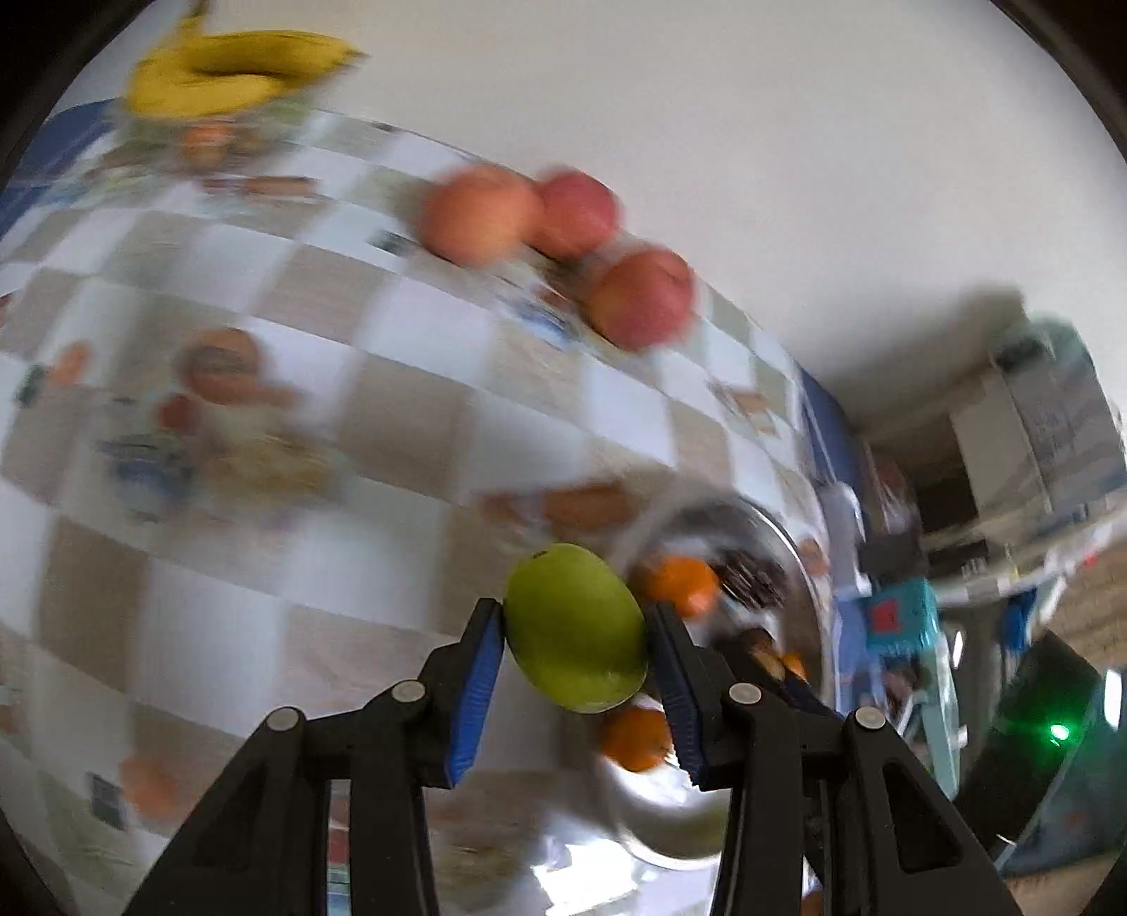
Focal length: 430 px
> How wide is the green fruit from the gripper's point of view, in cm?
Roughly 3.7 centimetres
